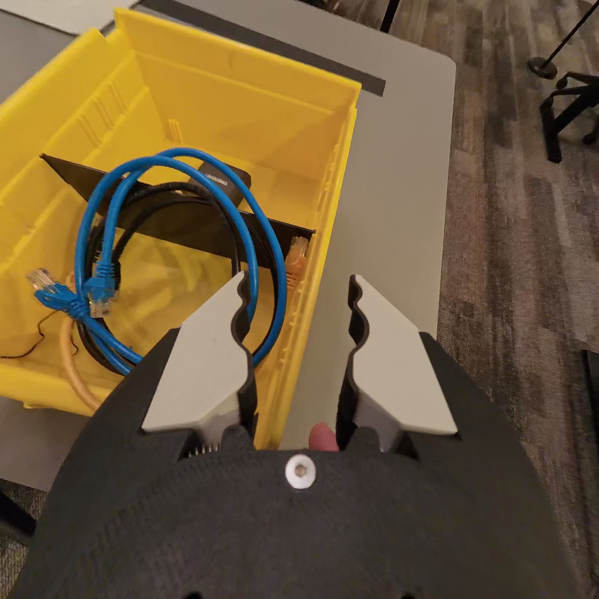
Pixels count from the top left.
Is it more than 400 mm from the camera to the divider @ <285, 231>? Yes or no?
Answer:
no
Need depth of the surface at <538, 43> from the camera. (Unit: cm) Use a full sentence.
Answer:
Seen from the camera, the surface at <538, 43> lies at a depth of 220.6 cm.
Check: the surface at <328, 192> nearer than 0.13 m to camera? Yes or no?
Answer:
no
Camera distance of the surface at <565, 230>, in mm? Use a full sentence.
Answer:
From where the picture was taken, the surface at <565, 230> is about 1376 mm away.
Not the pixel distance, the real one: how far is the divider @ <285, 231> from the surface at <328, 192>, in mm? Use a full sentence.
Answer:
Taking depth into account, the divider @ <285, 231> and the surface at <328, 192> are 42 mm apart.
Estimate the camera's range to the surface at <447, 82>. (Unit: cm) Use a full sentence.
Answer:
The camera is separated from the surface at <447, 82> by 43.7 cm.
